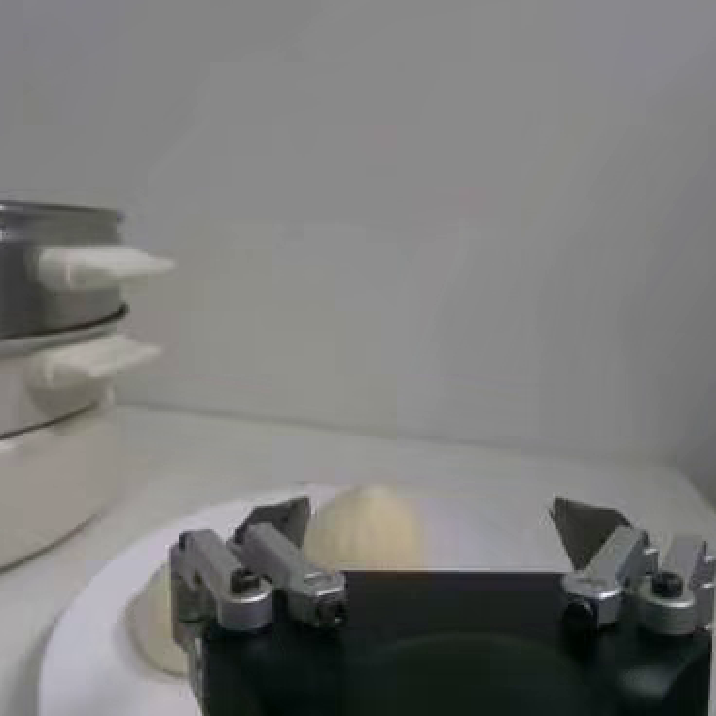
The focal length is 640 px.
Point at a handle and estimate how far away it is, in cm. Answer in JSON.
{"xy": [88, 267], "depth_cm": 36.6}
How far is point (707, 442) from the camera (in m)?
0.669
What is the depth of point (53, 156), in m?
0.691
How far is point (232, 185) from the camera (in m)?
0.673
